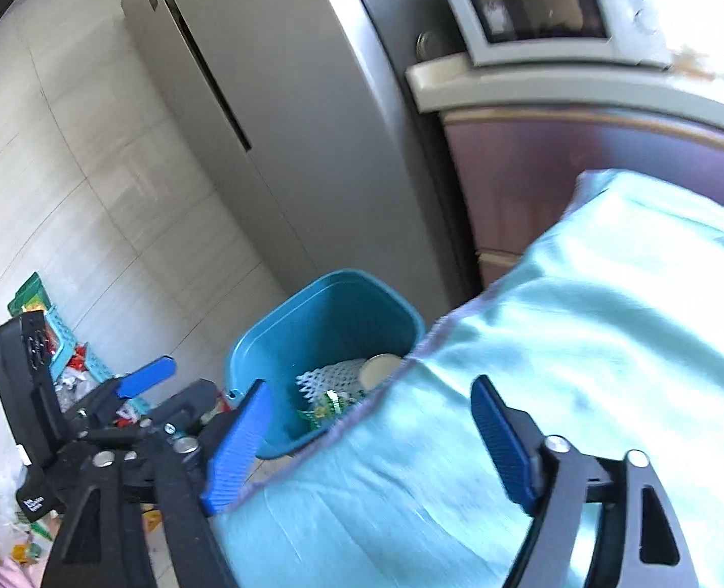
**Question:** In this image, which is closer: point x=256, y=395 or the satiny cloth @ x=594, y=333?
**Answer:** point x=256, y=395

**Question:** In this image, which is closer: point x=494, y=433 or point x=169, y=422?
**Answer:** point x=494, y=433

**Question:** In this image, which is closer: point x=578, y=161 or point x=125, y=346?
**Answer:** point x=578, y=161

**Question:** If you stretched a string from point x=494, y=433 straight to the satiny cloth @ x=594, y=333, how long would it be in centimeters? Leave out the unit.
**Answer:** 11.1

